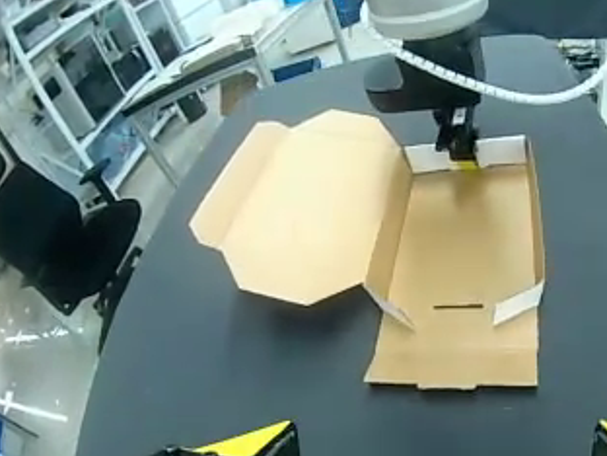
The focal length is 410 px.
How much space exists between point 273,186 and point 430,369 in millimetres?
235

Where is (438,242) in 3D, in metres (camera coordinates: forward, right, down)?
(0.393, 0.134, 0.014)

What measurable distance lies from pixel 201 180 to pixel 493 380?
60.1 centimetres

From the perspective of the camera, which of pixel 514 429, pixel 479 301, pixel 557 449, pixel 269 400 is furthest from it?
pixel 269 400

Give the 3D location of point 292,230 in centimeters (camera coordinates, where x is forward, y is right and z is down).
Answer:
(38.0, -1.0, 0.3)

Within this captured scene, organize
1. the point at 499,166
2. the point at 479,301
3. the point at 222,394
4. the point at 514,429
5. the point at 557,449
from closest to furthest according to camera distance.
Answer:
the point at 557,449 < the point at 514,429 < the point at 479,301 < the point at 222,394 < the point at 499,166

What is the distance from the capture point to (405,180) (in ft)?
1.490

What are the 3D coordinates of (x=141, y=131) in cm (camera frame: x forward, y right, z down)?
(177.7, -78.2, -45.2)

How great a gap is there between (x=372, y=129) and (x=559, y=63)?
389mm

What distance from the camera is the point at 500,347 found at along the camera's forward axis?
0.288 m

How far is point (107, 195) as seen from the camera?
71.00 inches

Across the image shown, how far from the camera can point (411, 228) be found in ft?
1.385

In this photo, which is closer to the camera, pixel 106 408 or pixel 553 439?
pixel 553 439

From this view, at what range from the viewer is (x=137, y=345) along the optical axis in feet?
1.660

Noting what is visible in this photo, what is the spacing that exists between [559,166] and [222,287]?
0.422 m

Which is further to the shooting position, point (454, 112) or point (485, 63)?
point (485, 63)

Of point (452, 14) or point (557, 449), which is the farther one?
point (452, 14)

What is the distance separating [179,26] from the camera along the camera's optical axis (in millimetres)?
3353

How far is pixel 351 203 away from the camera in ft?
1.311

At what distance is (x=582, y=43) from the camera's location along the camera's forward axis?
5.462 ft

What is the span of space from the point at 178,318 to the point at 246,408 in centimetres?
18.0

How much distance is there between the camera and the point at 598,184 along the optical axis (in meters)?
0.354

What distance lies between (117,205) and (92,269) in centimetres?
33.6
